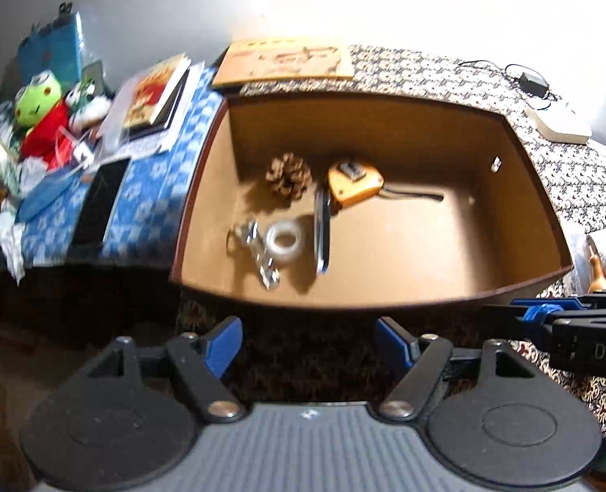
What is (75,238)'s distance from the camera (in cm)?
34.9

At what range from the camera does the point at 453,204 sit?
33.3cm

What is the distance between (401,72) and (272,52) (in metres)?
0.260

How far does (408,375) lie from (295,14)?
67.1 cm

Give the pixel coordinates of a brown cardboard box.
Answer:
[383,300]

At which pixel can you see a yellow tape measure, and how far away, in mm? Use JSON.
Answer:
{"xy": [355, 182], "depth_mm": 327}

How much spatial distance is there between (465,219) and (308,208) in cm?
19.2

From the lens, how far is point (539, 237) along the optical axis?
0.217 metres

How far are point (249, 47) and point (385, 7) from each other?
11.91 inches

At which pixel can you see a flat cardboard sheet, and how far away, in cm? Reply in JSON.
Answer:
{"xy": [287, 62], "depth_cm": 48.3}

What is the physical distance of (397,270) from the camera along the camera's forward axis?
0.977 ft

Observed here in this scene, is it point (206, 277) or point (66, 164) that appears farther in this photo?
point (66, 164)

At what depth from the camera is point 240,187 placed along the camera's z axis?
356mm

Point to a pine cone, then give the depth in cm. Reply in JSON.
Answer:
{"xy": [289, 176], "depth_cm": 31.9}

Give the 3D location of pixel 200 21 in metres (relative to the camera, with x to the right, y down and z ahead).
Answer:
(-0.228, -0.490, 0.482)

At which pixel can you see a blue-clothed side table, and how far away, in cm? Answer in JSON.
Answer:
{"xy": [143, 208], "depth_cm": 37.3}

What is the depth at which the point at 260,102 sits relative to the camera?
285 millimetres

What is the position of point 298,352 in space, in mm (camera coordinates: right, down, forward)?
(-5, 100, 266)

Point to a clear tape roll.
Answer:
(284, 242)

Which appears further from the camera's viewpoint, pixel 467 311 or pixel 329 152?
pixel 329 152

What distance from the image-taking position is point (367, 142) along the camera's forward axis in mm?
329

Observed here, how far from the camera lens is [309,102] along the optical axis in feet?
0.937

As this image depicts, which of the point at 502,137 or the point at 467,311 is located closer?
the point at 467,311
